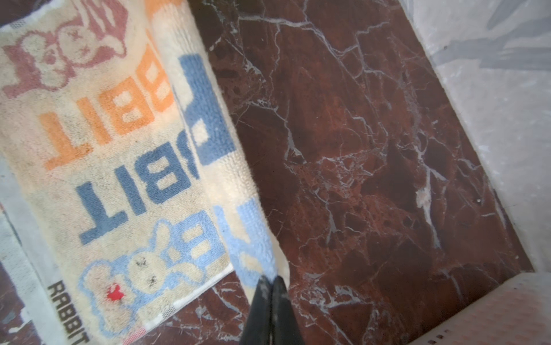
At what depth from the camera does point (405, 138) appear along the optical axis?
0.23 m

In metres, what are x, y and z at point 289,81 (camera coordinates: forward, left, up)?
(0.208, -0.023, 0.092)

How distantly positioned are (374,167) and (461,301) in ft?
0.55

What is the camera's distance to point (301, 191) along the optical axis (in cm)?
19.5

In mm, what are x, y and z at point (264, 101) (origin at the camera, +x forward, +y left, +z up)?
(199, 4, 69)

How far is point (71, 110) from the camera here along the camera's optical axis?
0.516 feet

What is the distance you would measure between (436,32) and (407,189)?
21.1 centimetres

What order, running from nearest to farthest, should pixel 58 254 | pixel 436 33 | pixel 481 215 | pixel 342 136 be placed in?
pixel 58 254
pixel 342 136
pixel 481 215
pixel 436 33

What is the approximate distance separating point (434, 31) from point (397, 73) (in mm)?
99

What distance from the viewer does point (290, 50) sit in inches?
8.38

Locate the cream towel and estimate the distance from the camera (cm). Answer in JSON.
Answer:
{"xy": [104, 164], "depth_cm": 15.9}

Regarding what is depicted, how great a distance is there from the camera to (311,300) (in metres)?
0.18

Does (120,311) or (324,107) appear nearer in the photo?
(120,311)

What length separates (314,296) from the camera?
0.605ft

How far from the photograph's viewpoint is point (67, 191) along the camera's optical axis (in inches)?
6.00

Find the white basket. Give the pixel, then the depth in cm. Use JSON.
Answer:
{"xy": [491, 298], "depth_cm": 20.3}

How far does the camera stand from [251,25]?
0.21 meters

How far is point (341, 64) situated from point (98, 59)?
0.24m

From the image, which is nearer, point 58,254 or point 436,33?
point 58,254
